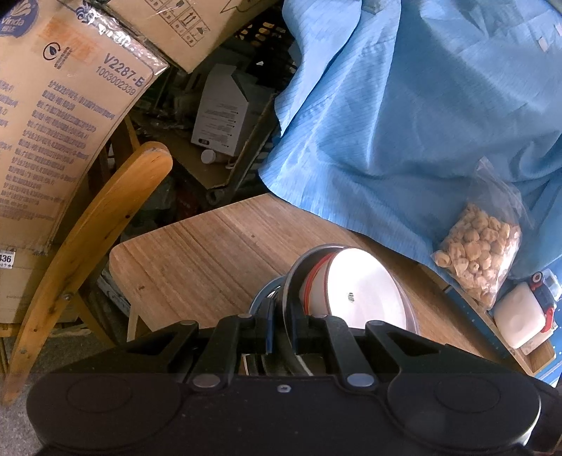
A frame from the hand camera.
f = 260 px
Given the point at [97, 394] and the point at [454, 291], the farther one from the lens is the point at [454, 291].
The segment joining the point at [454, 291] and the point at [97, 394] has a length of 65.5 cm.
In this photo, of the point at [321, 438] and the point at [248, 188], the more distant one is the point at [248, 188].
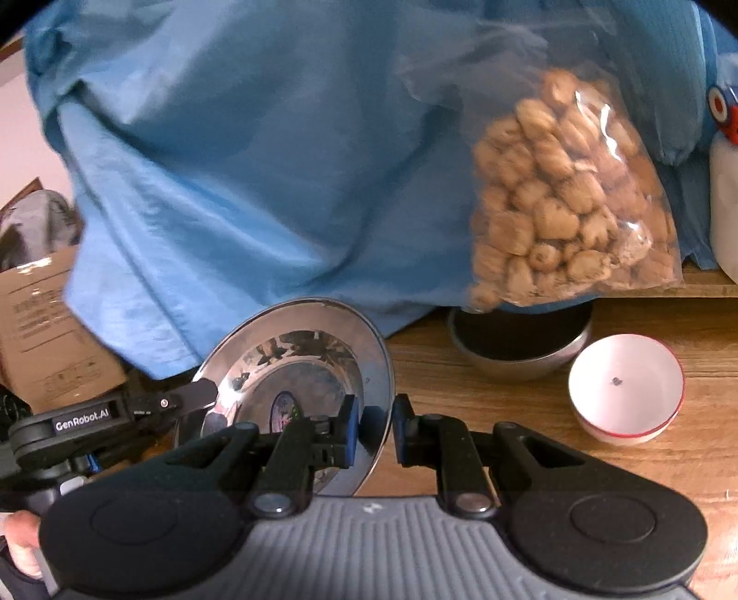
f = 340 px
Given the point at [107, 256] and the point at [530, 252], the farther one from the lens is the point at [107, 256].
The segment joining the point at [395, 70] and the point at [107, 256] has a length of 32.6 cm.
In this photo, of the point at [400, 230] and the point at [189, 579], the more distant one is the point at [400, 230].
